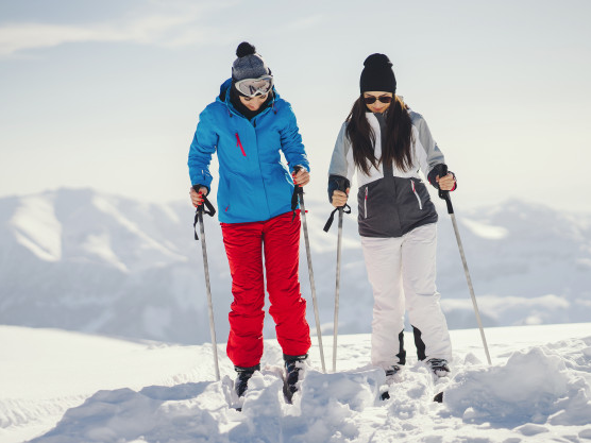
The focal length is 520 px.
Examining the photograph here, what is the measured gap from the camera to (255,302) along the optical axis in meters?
4.47

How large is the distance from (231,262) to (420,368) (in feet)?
5.96

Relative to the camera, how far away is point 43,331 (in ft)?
31.0

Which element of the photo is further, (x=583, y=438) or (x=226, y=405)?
(x=226, y=405)

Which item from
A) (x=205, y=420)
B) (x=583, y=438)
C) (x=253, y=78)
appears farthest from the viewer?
(x=253, y=78)

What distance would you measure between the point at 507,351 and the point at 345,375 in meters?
3.32

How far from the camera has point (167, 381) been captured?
19.3 feet

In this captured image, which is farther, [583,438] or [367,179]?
[367,179]

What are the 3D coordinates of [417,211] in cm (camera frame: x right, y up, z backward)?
(103, 8, -442)

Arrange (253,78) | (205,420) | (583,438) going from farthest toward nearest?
(253,78)
(205,420)
(583,438)

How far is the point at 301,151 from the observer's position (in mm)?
4536

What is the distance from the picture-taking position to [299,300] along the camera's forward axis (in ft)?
15.0

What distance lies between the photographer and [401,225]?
4.43m

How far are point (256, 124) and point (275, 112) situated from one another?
208 millimetres

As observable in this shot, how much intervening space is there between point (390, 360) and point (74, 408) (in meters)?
2.57

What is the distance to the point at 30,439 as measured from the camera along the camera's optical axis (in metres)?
3.48

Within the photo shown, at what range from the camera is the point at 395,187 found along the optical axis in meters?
4.46

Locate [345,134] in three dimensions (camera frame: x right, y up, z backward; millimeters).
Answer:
(445, 770, -4599)

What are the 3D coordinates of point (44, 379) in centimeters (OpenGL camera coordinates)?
(-290, -182, -597)

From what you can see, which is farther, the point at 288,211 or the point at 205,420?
the point at 288,211

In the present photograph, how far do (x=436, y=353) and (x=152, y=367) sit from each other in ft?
12.7

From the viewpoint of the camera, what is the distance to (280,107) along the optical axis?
4.46m

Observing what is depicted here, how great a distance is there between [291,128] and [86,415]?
2728 millimetres
